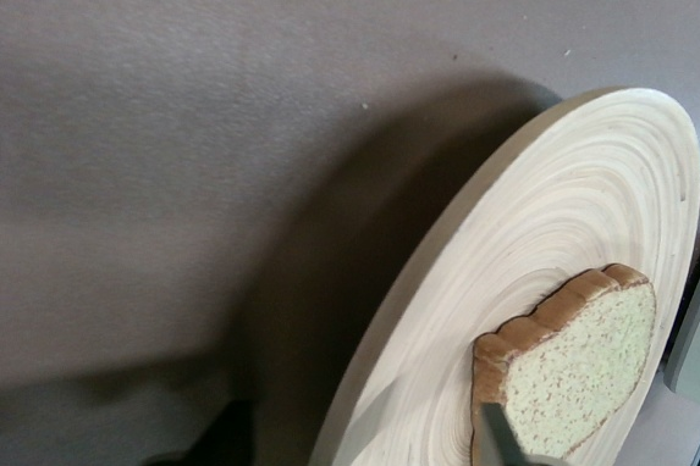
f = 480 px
**Question:** What's the camera depth reading for the plate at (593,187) (inches)? Answer in a sentence.
**Answer:** The image puts the plate at a depth of 8.5in.

**Question:** What side-to-side motion aligns the claw with the plate (inches)? Answer in a sentence.
**Answer:** In the left-right direction, the plate is displaced from the claw by 4.0in right.

